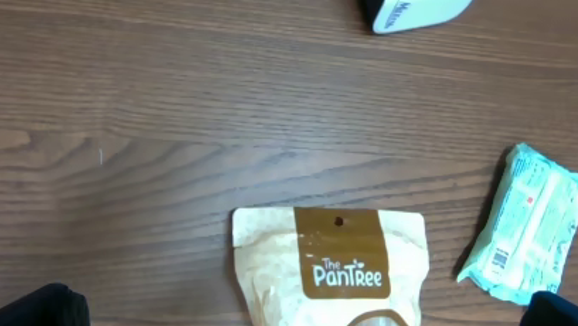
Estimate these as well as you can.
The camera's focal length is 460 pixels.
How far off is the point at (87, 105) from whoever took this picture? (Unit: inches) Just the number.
12.9
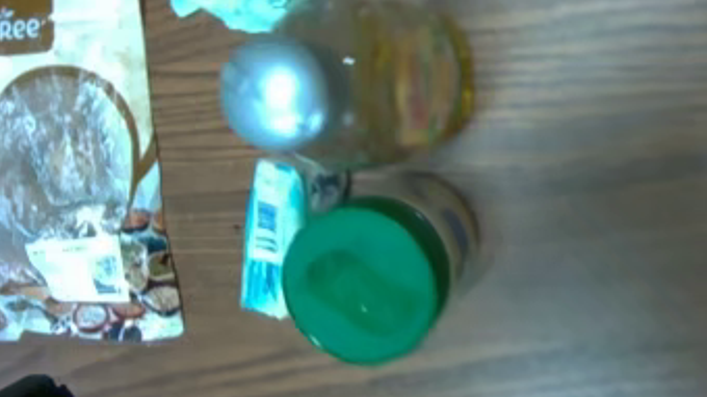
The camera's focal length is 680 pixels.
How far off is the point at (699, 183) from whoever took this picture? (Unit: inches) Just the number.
11.5
